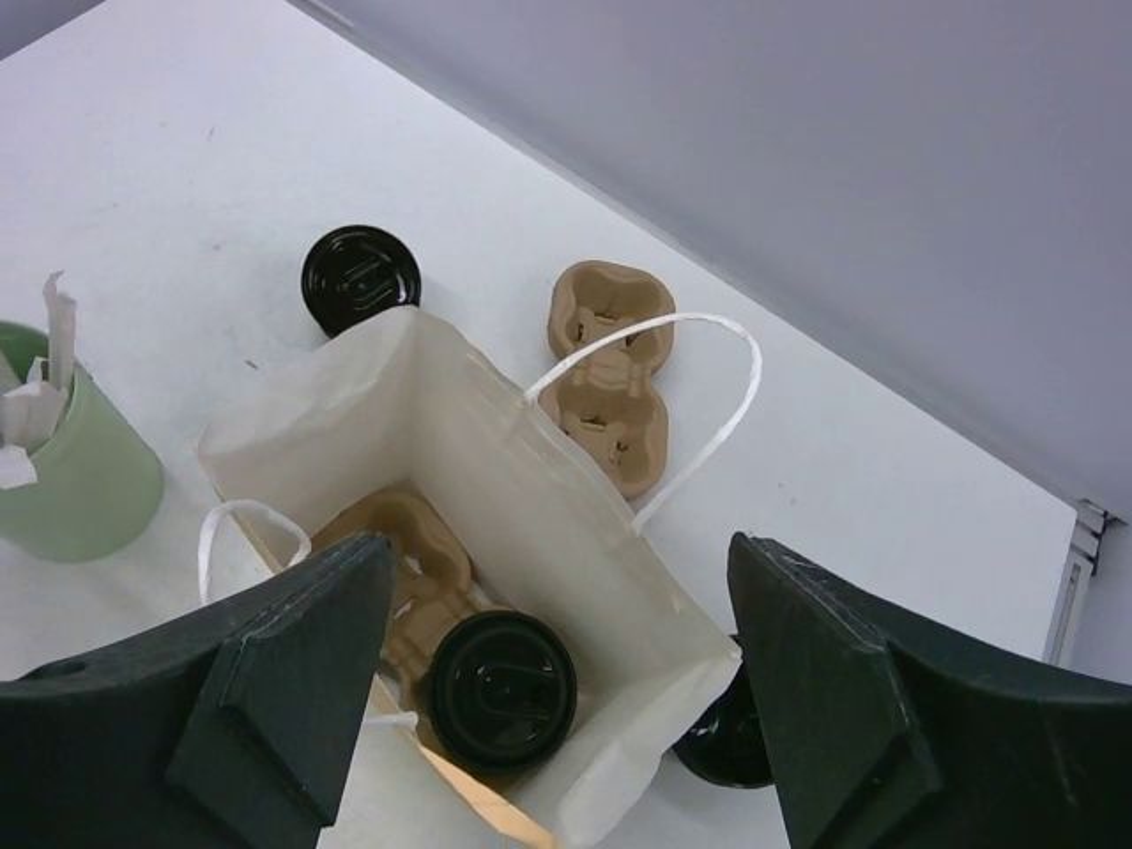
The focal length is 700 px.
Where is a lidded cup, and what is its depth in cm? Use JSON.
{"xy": [501, 687], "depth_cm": 39.5}
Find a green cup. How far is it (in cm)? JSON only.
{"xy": [71, 469], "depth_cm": 40.4}
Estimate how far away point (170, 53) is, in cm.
69.3
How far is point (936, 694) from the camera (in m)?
0.065
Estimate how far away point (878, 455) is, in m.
0.668
